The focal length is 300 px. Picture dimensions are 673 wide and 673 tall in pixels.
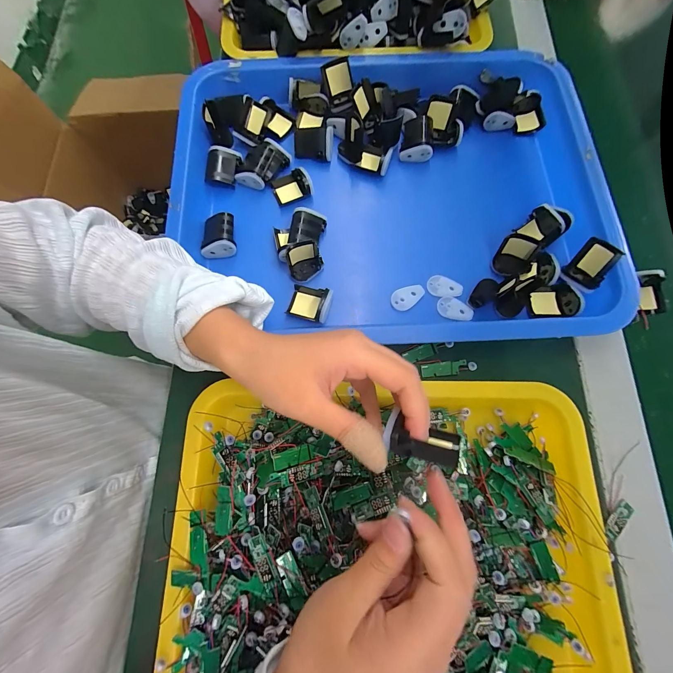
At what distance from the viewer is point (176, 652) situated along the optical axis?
8.54 inches

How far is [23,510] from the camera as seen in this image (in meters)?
0.17

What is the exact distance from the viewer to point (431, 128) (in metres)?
0.33

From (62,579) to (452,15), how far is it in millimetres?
595

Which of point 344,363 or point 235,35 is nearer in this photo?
point 344,363

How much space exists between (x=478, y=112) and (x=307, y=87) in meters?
0.20

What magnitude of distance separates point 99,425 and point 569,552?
0.38 m

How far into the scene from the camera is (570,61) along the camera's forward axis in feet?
4.00

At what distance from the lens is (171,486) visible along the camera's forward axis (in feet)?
0.89

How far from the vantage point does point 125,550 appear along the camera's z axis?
236mm

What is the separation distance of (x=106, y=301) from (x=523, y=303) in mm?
364

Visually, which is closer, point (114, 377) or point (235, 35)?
point (114, 377)

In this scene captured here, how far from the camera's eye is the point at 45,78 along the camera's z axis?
131.0cm

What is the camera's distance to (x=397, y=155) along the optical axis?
0.35 metres

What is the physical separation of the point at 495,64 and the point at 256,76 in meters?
0.27

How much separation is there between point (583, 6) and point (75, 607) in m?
1.93

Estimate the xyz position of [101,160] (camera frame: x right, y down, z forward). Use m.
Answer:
(-0.713, -0.536, 0.903)

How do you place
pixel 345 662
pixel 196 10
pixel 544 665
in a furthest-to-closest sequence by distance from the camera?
pixel 196 10 → pixel 544 665 → pixel 345 662

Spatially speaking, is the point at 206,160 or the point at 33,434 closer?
the point at 33,434

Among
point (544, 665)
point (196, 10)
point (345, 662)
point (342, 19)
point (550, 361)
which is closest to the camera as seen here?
point (345, 662)

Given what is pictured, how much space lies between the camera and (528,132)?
1.163 feet

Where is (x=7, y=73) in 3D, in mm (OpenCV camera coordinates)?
(-732, -586, 656)

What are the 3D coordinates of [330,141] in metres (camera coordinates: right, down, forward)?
(-0.007, -0.222, 0.340)
